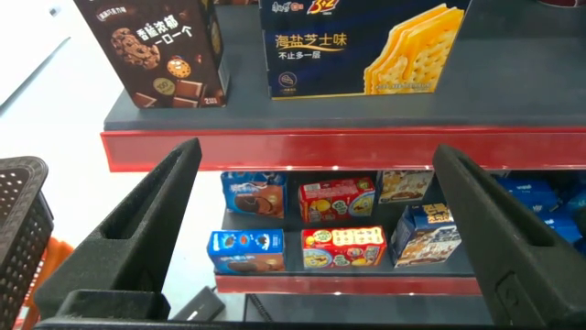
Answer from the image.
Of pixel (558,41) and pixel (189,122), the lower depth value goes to pixel (189,122).
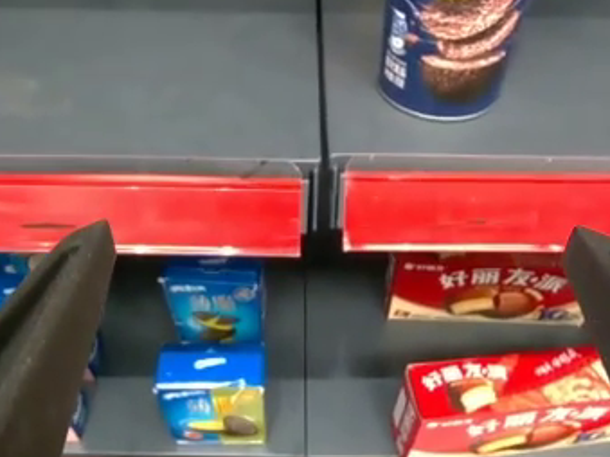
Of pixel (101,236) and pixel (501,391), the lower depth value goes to pixel (101,236).
